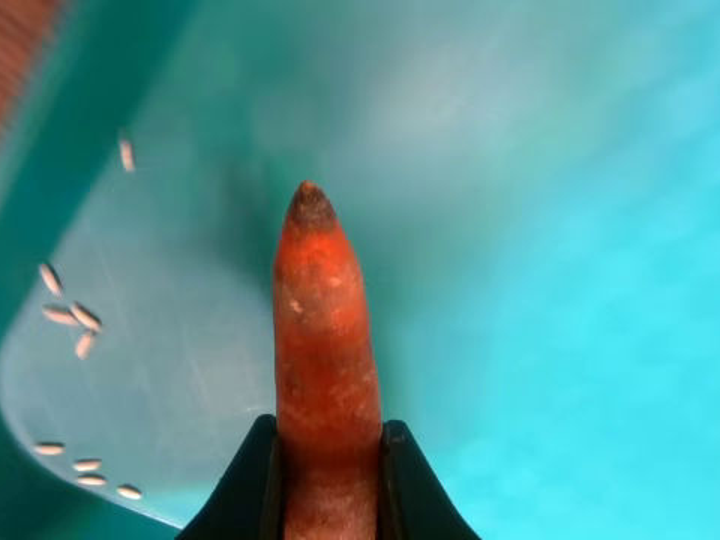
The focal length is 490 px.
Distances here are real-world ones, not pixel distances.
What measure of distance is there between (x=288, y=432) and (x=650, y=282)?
0.101 m

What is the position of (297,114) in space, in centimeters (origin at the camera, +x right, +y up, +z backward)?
(-1.3, 3.1, -9.8)

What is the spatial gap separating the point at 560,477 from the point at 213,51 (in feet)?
0.491

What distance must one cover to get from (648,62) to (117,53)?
0.351ft

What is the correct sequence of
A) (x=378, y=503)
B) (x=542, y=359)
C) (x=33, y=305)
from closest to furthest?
(x=378, y=503), (x=33, y=305), (x=542, y=359)

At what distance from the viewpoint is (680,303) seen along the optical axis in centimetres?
13.2

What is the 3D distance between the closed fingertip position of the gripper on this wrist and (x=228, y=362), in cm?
3.6

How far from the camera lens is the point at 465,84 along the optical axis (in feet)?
0.332

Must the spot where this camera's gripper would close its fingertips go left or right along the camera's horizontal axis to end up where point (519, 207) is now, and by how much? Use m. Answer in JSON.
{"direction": "right", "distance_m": 0.043}

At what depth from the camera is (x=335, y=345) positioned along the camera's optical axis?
81 millimetres

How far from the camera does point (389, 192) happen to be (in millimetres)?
107

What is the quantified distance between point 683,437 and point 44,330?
0.180 metres

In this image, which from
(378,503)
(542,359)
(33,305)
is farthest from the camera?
(542,359)

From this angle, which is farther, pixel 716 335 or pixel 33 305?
pixel 716 335

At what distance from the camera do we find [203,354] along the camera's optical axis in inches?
4.52

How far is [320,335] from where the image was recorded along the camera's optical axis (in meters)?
0.081

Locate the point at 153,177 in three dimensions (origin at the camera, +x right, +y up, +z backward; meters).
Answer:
(-0.042, 0.019, -0.098)

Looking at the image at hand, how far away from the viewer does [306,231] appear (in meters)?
0.084

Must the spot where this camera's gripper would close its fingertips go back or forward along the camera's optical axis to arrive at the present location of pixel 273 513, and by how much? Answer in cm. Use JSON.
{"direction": "back", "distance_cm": 2.6}

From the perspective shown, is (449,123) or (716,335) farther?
(716,335)

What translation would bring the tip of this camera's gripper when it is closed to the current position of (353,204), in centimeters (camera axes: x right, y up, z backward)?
(0.5, 4.8, -1.2)

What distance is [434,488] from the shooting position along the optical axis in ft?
0.221

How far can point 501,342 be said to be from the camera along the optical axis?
0.419ft

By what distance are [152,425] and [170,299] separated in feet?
0.118

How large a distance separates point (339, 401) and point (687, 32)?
4.08 inches

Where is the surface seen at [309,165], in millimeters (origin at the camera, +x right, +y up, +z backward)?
(-11, 22, -102)

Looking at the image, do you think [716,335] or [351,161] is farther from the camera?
[716,335]
